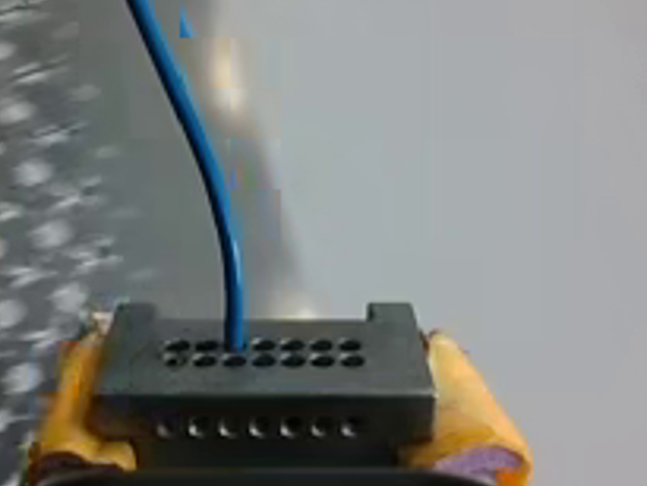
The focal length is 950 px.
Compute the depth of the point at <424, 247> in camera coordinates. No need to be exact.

The distance from the camera to the point at <424, 247> is 33 cm.

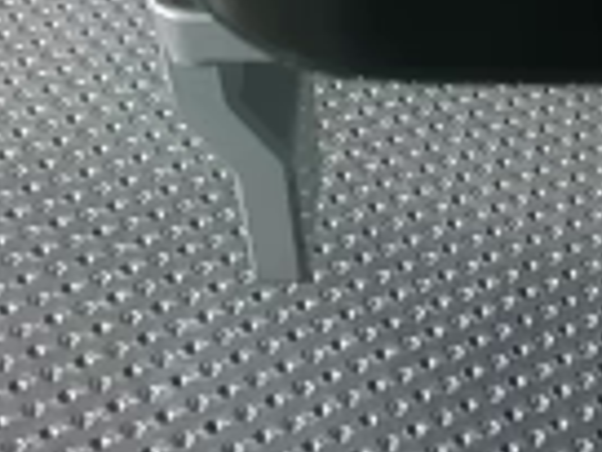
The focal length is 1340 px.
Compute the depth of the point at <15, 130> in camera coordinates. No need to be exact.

The distance from the camera to the point at <15, 130> is 69 cm.

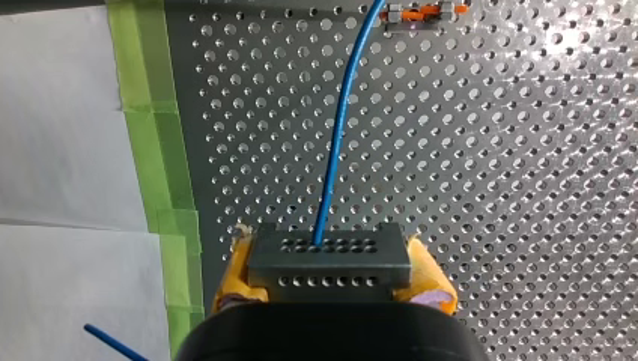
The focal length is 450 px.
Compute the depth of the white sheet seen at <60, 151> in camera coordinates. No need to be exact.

The distance from the camera to the white sheet seen at <60, 151> is 43 cm.

